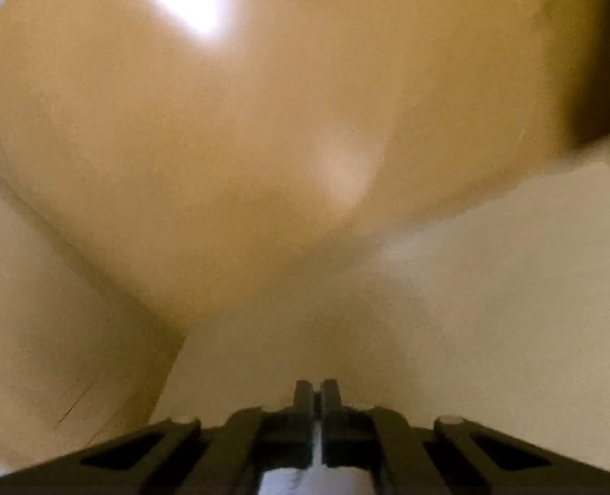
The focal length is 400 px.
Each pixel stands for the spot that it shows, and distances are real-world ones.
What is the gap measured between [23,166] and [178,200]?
28.2 centimetres

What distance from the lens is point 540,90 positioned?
45.7 centimetres

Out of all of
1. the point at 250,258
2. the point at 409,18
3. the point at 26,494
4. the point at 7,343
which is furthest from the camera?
the point at 7,343

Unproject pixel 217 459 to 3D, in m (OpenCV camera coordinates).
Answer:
(-0.016, 0.038, 0.066)

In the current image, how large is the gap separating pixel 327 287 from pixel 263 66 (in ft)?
0.937

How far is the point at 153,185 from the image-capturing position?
1.768 feet

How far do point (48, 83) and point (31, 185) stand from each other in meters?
0.176

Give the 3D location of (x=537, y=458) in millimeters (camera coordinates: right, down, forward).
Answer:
(46, 40, 63)

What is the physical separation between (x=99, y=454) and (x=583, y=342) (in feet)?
0.693

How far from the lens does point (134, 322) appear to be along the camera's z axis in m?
1.006

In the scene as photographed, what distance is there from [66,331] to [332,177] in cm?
83.1

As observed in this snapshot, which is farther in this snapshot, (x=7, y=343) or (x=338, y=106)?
(x=7, y=343)

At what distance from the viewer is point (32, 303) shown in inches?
34.88

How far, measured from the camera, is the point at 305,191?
541 mm

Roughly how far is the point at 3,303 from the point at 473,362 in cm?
107.4

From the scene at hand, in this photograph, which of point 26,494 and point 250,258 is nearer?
point 26,494

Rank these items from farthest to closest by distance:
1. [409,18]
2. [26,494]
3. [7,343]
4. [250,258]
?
1. [7,343]
2. [250,258]
3. [409,18]
4. [26,494]

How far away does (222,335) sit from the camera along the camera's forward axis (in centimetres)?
60.8

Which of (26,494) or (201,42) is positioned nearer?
(26,494)

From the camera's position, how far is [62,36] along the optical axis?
0.430 metres

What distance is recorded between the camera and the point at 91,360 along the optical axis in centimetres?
97.1

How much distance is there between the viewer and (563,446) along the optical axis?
0.140 metres

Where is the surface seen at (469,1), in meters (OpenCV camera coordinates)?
(0.191, -0.300, 0.399)
